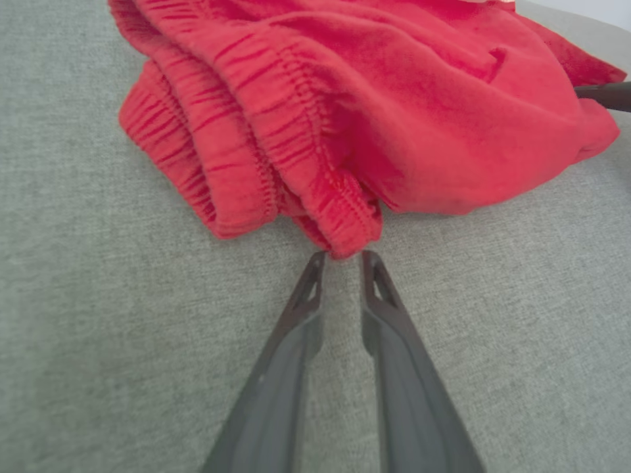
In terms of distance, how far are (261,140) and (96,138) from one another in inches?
2.78

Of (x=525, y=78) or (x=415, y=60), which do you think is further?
(x=525, y=78)

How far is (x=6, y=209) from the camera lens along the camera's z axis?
0.312 feet

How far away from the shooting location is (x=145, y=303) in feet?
0.310

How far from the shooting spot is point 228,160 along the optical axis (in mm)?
80

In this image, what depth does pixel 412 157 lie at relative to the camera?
87mm

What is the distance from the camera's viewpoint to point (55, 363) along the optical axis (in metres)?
0.085

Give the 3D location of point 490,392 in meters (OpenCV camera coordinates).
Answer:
(0.064, 0.057, 0.112)

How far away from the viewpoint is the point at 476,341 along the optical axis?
0.117 meters

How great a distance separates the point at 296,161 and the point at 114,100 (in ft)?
0.275

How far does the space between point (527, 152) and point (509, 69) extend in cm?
5.8

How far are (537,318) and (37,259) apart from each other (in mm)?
178

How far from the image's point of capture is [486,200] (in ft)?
0.378

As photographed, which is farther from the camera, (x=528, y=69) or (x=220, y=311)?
(x=528, y=69)

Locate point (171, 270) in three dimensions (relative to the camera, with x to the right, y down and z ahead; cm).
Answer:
(-4.3, 1.0, 9.9)

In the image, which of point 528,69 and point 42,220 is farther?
point 528,69

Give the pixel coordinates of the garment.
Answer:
(380, 99)

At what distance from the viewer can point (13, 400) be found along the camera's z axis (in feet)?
0.263
